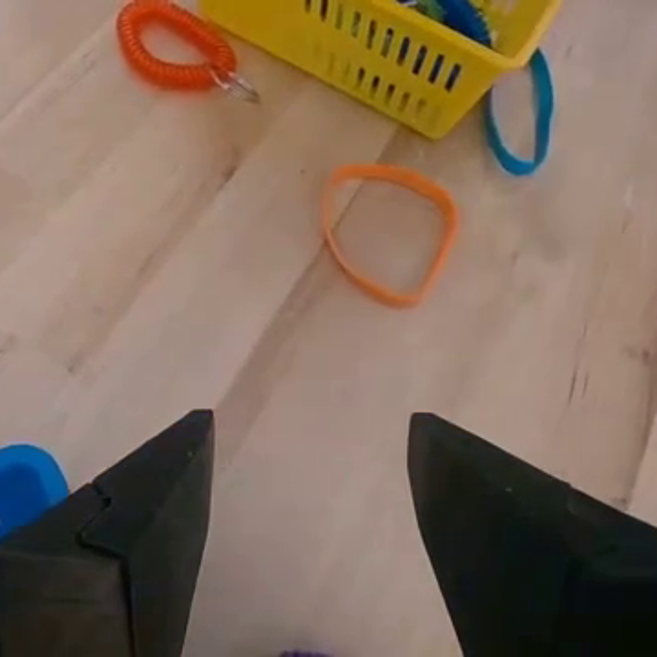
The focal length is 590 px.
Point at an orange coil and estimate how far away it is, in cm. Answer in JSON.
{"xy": [196, 33], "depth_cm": 26.4}
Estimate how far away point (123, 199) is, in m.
0.230
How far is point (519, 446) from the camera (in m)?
0.206
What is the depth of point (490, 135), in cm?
26.0
